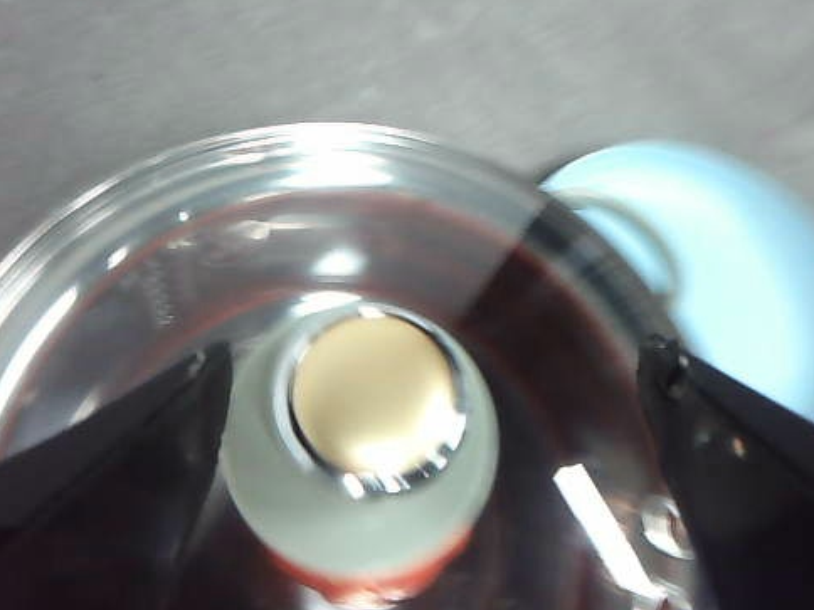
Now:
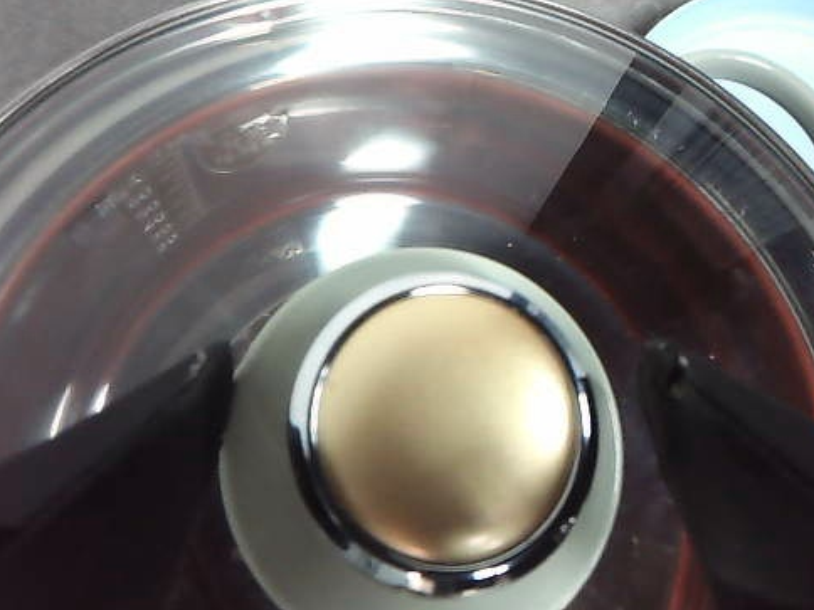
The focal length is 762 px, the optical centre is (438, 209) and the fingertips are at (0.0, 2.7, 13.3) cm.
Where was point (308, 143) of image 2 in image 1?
[283, 248]
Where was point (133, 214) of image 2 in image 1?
[145, 292]
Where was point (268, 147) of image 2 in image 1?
[251, 248]
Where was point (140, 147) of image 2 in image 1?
[156, 241]
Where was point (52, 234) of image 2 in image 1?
[85, 303]
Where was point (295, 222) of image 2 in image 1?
[268, 310]
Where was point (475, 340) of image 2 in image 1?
[395, 344]
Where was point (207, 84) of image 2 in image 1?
[210, 197]
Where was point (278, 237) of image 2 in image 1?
[254, 321]
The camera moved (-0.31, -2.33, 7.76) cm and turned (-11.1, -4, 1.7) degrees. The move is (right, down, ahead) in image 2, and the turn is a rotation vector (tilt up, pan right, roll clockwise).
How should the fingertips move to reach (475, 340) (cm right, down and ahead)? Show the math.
Match in image 1: (395, 344)
Lens distortion: small
Corrected for the turn = (395, 344) rotated by (11.1, 4, -1.7) degrees = (450, 195)
Parallax in y = 195 - 340 = -145 px
Pixels from centre = 195 - 209 = -14 px
Depth = (focal length * move down - pixels from centre * move ahead) / parallax = (762 * (-2.33) - (-14) * 7.76) / (-145) = (-1775.46 - (-108.64)) / (-145) = -1666.82 / (-145) = 11.5 cm
Right of the camera = (x - centre x) * depth / focal length = (475 - 438) * 11.5 / 762 = 0.6 cm
Down from the camera = (y - centre y) * depth / focal length = (340 - 209) * 11.5 / 762 = 2.0 cm
From the fingertips = (right, down, depth) - fingertips = (0.6, 2.0, 11.5) - (0.0, 2.7, 13.3) = (0.6, -0.7, -1.8) cm
Between the fingers? maybe
